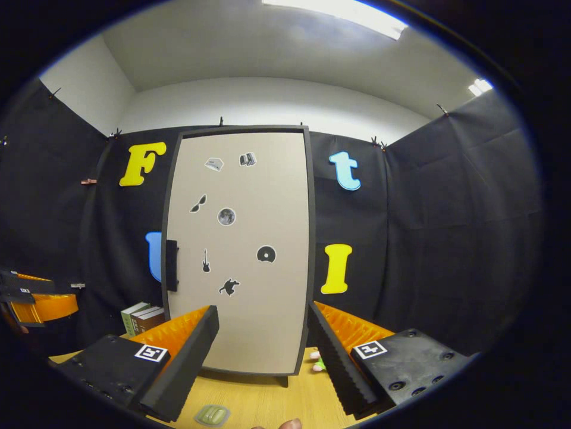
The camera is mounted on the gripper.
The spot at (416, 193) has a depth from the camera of 91.0 cm.
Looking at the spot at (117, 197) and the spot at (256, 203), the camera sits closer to the spot at (256, 203).
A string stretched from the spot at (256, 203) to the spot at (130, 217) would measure 80.3 cm.
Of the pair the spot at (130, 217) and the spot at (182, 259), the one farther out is the spot at (130, 217).
